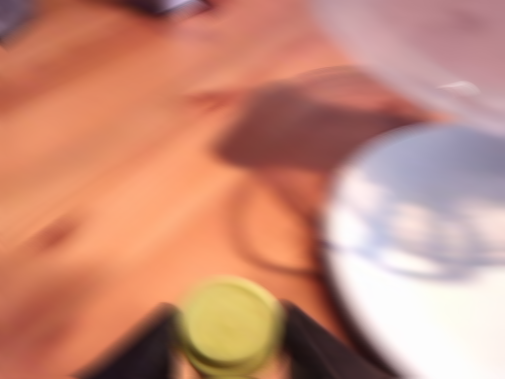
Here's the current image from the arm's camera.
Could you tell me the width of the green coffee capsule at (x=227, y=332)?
2.8 cm
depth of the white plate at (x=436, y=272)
22.6 cm
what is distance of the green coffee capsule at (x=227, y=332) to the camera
12.2 cm
